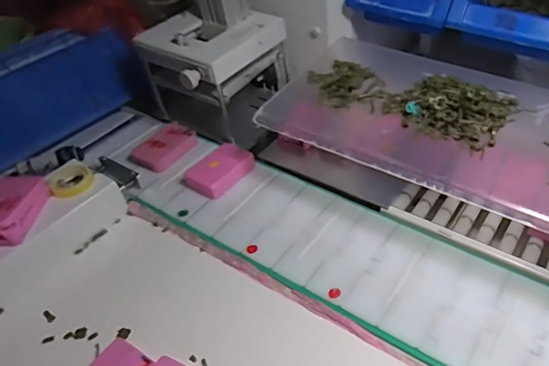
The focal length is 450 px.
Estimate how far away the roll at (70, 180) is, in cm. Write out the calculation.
Edges: (50, 191), (91, 170)
Real span: about 4.8 cm
Apparent span = sqrt((91 - 50)^2 + (191 - 170)^2) = 46 px
Depth = focal length * real span / apparent span = 450 * 4.8 / 46 = 47.0 cm
